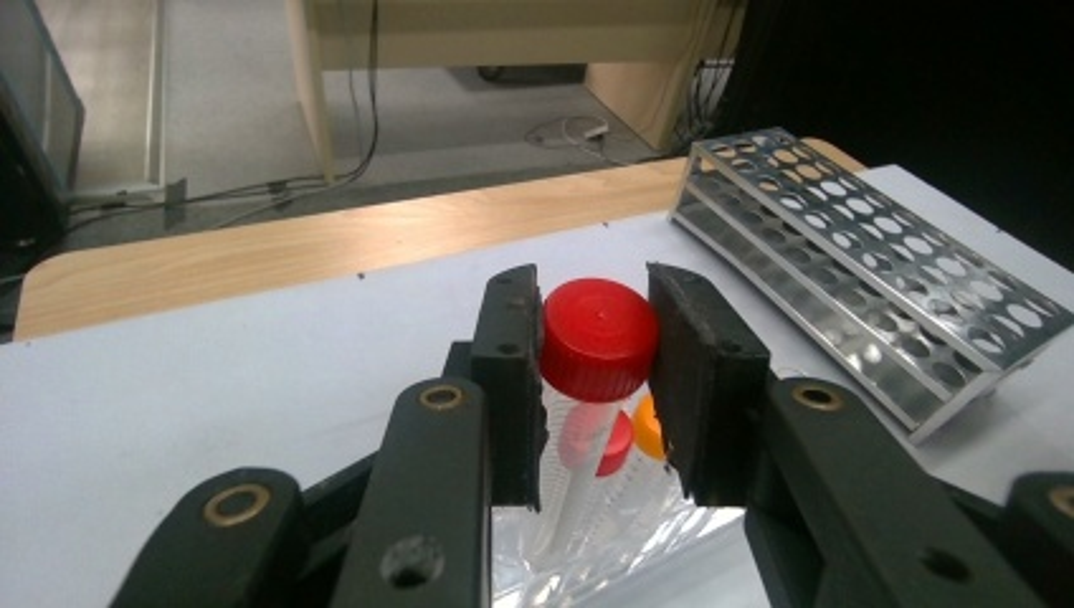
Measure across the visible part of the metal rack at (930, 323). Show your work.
Real size ≈ 23.9 cm
Opposite edges: (684, 181), (997, 379)
Size in pixels = √((997 − 684)² + (379 − 181)²) = 370 px
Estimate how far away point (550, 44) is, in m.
1.626
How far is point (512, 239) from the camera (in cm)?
45.7
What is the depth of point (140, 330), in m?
0.314
